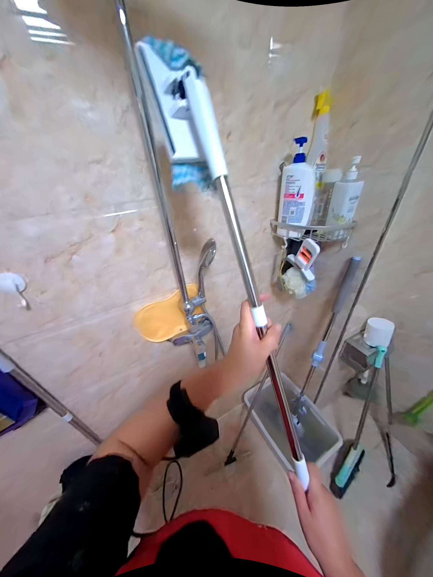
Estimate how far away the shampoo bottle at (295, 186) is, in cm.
61.9
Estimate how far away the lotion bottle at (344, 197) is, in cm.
59.8
